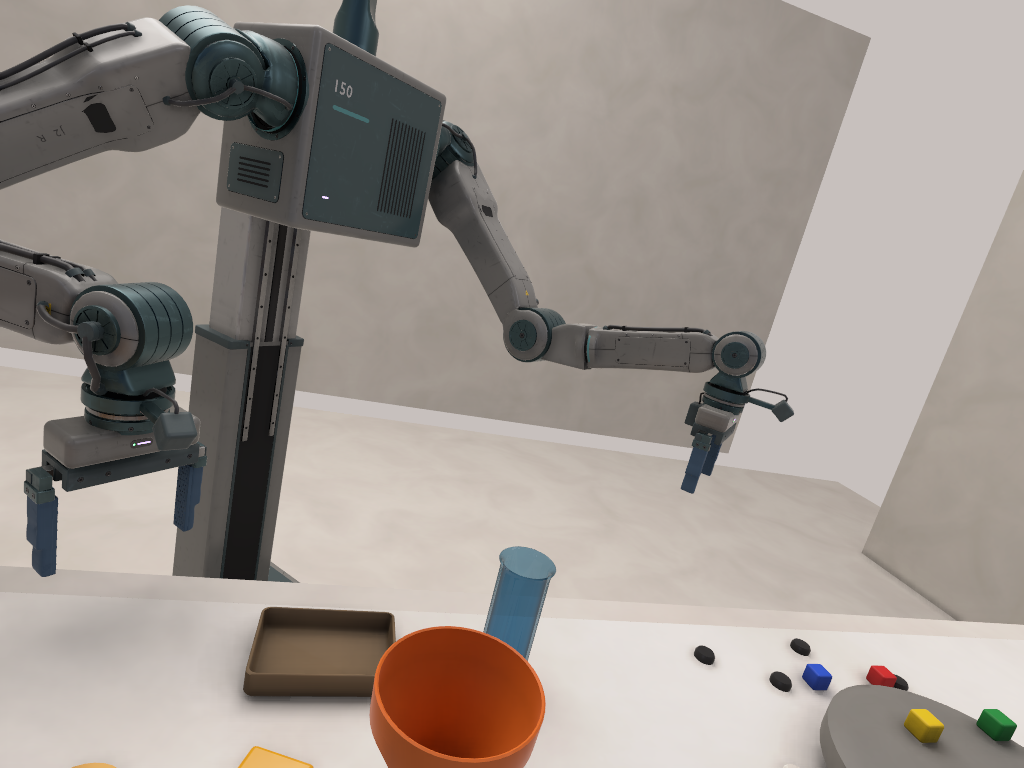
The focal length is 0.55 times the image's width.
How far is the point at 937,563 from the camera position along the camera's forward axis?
2.783 metres

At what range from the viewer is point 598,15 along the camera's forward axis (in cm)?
338.0

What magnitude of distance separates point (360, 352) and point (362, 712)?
327.3 centimetres

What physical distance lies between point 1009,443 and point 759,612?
8.401 feet

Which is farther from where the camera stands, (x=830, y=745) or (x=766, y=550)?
(x=766, y=550)

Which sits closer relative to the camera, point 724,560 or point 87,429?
point 87,429

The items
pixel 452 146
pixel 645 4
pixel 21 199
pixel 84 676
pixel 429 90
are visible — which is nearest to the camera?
pixel 84 676

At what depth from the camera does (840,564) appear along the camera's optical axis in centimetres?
296.7

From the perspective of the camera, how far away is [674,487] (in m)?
3.498

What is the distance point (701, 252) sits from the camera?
396.3 centimetres

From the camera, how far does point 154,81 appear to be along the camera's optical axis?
2.168 feet

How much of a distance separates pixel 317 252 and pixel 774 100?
10.159 feet

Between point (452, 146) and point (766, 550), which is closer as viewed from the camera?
point (452, 146)

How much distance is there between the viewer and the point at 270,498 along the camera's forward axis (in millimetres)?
1226

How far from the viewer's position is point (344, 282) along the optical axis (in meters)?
3.492

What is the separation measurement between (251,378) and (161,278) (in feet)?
8.894

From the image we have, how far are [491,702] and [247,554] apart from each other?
3.223ft

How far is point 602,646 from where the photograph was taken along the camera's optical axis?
2.195ft

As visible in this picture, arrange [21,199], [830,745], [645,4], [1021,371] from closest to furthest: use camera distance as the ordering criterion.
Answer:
[830,745]
[1021,371]
[21,199]
[645,4]

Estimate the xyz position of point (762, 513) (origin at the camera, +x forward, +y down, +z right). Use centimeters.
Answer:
(341.6, 77.1, 149.1)

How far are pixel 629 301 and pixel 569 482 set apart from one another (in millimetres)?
1433

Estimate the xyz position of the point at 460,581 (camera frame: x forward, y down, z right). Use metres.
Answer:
(2.065, 0.711, -0.185)

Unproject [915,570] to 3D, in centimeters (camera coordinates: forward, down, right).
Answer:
(287.9, 93.6, 202.5)
